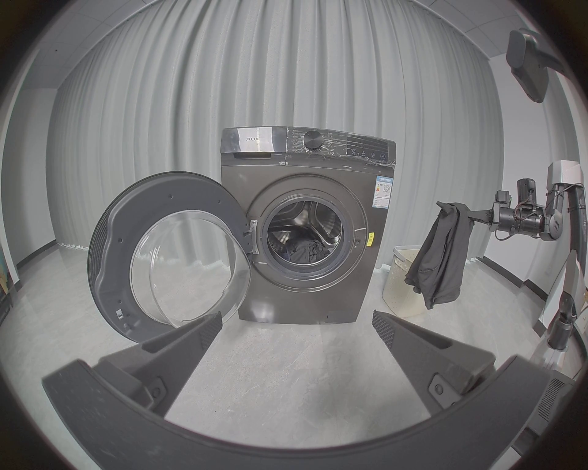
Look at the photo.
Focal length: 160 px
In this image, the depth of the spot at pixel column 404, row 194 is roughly 1058 mm.
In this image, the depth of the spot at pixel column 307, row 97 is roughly 797 mm.
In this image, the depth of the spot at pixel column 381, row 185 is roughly 491 mm.
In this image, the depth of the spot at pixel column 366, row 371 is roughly 488 mm.
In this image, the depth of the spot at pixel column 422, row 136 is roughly 851 mm.
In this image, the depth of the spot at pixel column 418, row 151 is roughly 902 mm.
